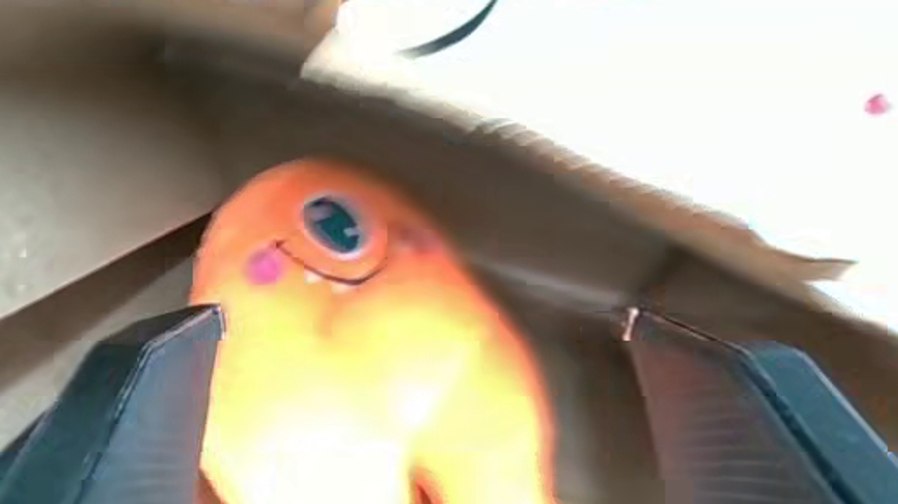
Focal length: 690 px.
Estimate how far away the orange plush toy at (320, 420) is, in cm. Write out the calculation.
Real size ≈ 8.6 cm
Opposite edges: (214, 486), (499, 309)
Size in the image = √((499 - 214)² + (486 - 309)²) = 335 px
Distance = focal length × real size / size in the image = 690 × 8.6 / 335 = 17.7 cm
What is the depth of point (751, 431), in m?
0.071
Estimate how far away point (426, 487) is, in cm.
16.6
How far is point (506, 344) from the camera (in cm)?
17.8
